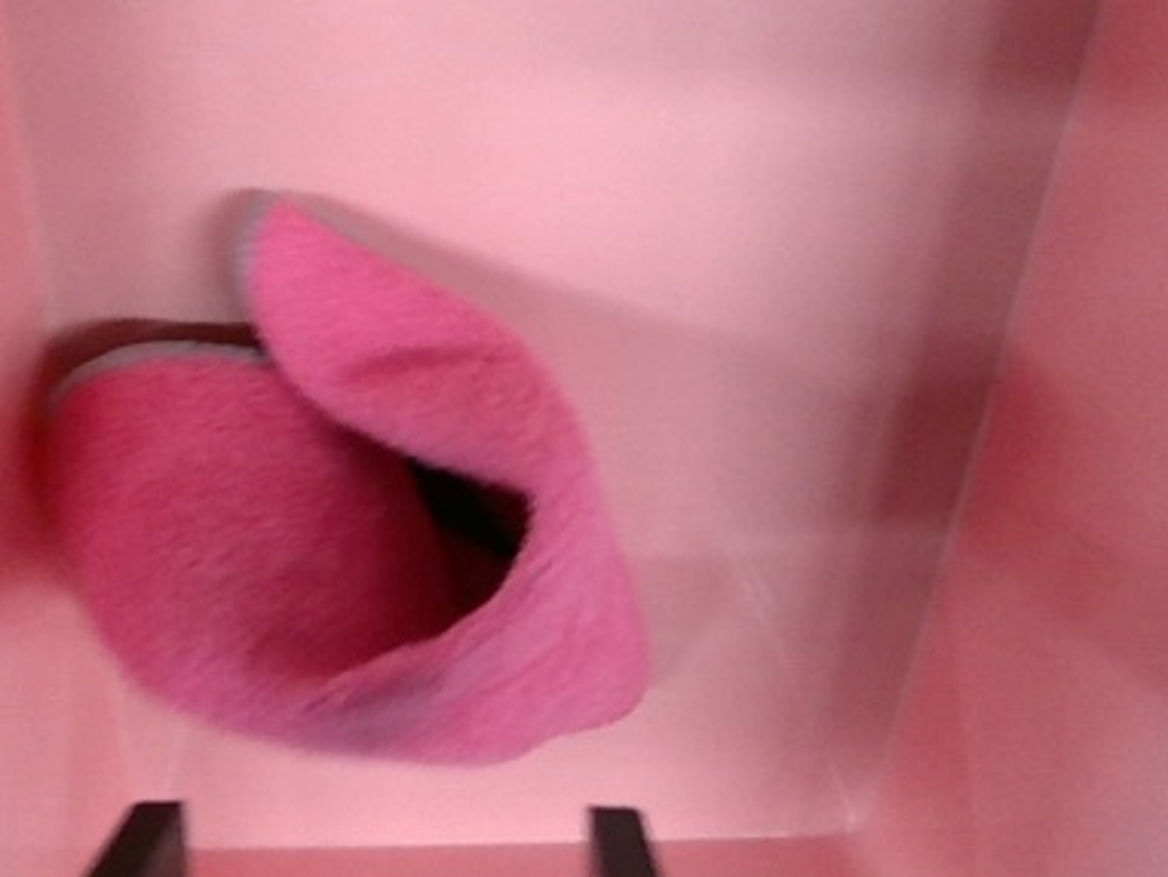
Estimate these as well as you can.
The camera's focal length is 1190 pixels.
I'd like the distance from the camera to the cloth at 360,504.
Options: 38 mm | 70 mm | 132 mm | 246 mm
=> 246 mm
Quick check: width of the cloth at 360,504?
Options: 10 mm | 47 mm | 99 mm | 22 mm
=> 99 mm
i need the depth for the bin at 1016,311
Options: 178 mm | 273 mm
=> 273 mm
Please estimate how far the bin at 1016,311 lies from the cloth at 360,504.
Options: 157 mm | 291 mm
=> 157 mm
